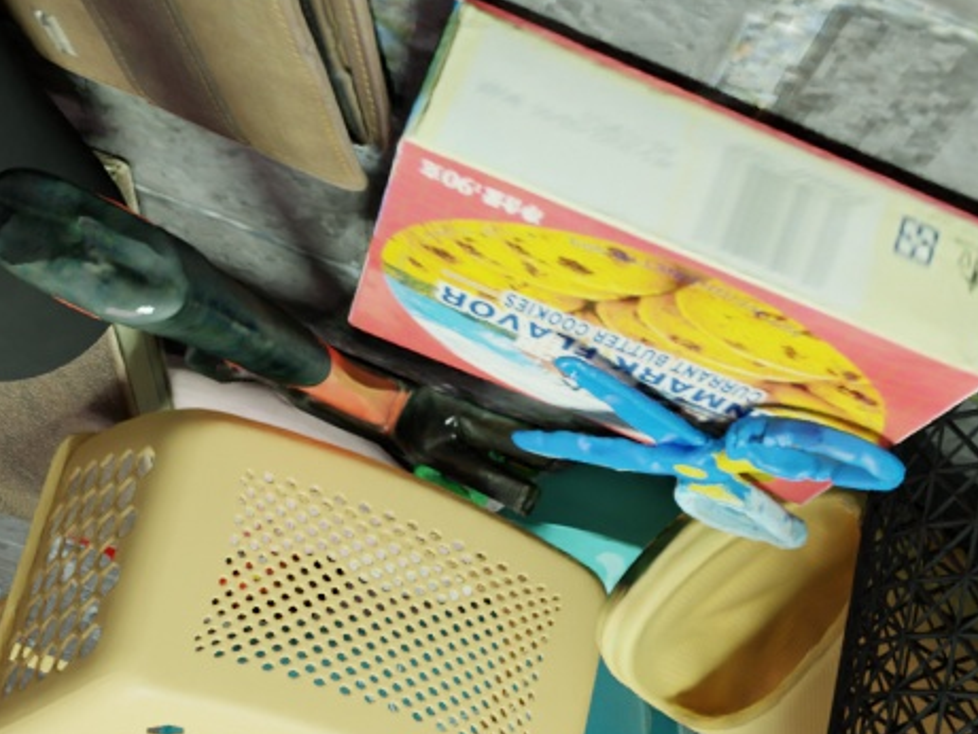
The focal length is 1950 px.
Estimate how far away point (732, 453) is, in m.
0.523
